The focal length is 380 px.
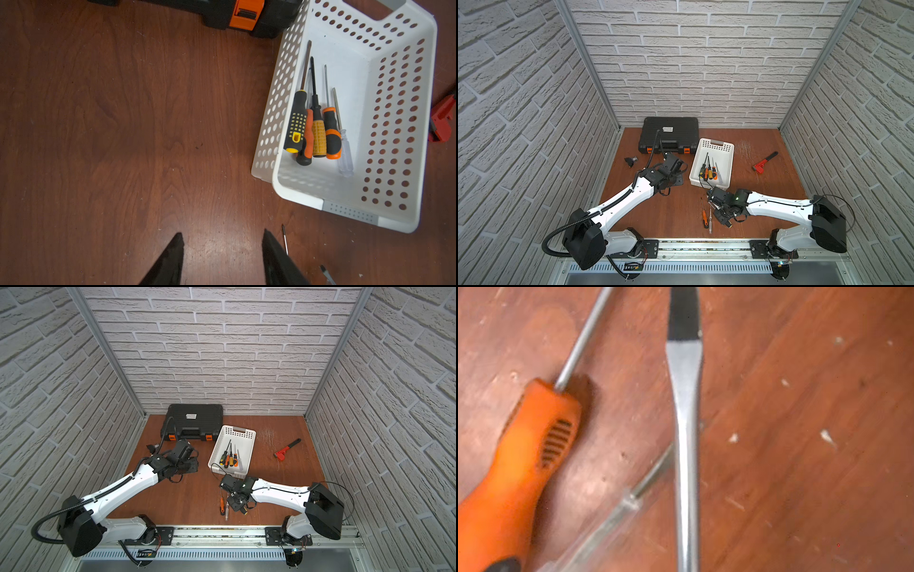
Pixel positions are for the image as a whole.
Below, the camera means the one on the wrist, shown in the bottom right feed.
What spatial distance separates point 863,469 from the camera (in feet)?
0.383

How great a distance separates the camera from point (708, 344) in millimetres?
115

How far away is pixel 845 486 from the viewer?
118mm

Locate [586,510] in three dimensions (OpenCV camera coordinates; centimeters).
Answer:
(-3.3, 2.5, 12.2)

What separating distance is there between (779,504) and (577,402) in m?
0.068

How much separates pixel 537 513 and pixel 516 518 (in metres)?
0.016

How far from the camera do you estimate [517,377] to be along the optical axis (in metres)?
0.118

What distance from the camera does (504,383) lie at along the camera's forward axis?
0.389ft

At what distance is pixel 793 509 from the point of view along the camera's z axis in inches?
4.69

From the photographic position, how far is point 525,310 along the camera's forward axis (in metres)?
0.116

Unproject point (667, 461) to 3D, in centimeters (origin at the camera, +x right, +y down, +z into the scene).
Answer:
(-0.6, 1.0, 11.9)

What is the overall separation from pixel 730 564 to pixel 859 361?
71mm

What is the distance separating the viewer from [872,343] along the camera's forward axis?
0.113 meters

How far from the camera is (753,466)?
118 millimetres

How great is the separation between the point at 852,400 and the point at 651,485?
6.6cm

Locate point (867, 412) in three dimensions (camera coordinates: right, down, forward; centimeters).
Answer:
(5.5, -0.4, 11.5)

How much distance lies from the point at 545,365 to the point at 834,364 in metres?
0.085

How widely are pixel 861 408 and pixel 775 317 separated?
0.118ft
